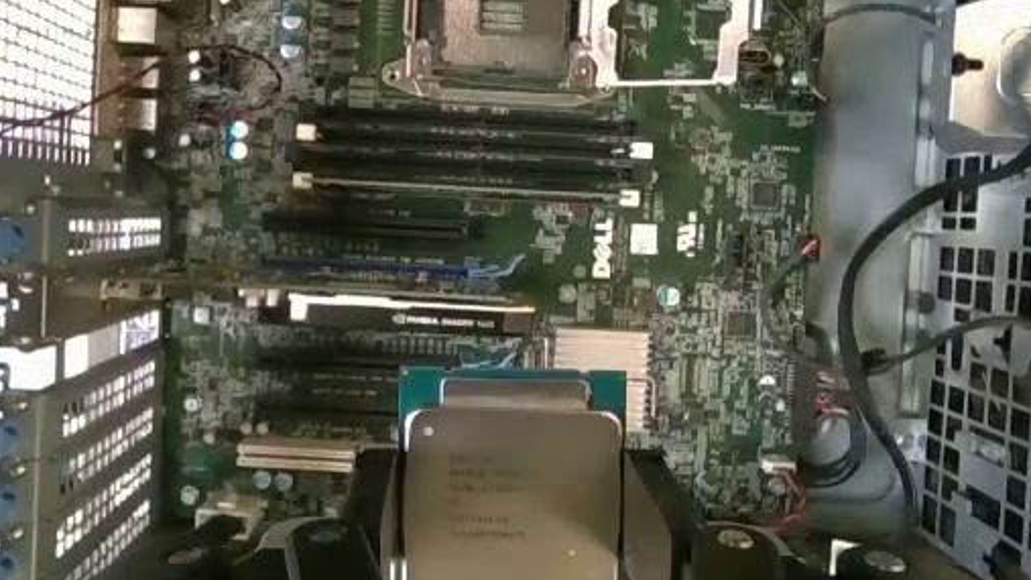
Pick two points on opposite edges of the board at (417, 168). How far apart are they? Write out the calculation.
Actual span: about 28.8 cm
Endpoints: (164, 158), (810, 185)
Span in pixels = sqrt((810 - 164)^2 + (185 - 158)^2) = 647 px
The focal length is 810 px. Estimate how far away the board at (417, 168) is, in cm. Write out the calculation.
Distance = focal length * actual span / span in pixels = 810 * 28.8 / 647 = 36.1 cm
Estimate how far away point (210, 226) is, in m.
0.358
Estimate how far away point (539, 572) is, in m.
0.159
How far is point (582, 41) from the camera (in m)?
0.350
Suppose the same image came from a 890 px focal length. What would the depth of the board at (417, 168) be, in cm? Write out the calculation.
Distance = focal length * actual span / span in pixels = 890 * 28.8 / 647 = 39.6 cm
